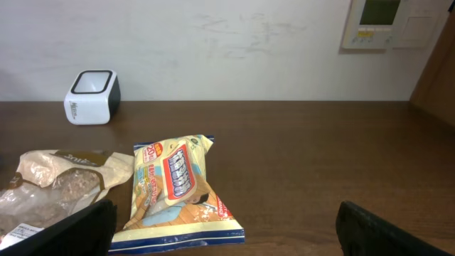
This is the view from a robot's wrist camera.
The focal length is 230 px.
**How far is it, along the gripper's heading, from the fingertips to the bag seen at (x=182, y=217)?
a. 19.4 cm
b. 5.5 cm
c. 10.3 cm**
c. 10.3 cm

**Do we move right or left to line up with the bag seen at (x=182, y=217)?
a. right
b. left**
b. left

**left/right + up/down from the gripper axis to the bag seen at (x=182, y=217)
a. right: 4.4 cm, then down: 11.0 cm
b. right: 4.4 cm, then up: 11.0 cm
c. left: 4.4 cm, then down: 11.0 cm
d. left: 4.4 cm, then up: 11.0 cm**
c. left: 4.4 cm, then down: 11.0 cm

